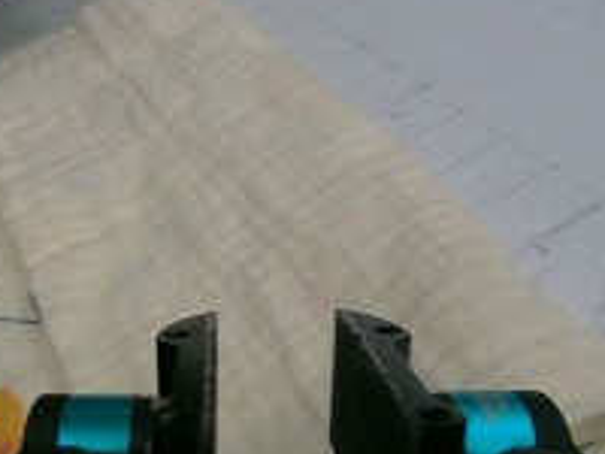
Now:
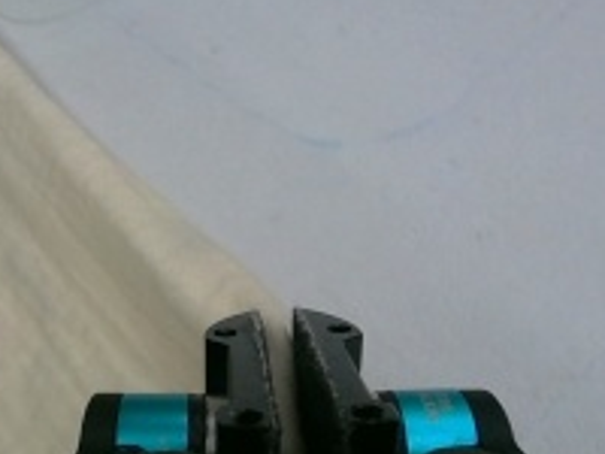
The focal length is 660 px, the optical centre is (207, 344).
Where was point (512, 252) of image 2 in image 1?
out of view
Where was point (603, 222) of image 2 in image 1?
out of view
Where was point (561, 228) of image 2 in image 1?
out of view
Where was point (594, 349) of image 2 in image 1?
out of view
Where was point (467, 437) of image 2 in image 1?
on the gripper
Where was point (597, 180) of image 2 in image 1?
out of view
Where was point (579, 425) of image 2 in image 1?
out of view
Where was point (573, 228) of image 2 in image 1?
out of view
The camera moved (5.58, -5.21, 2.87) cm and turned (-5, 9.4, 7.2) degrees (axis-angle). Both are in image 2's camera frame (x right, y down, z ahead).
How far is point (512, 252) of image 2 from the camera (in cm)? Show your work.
Same point in image 1: out of view, so can't triangulate
Depth ≈ 15.3 cm
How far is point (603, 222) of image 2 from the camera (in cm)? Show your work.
Same point in image 1: out of view, so can't triangulate
Depth ≈ 15.2 cm
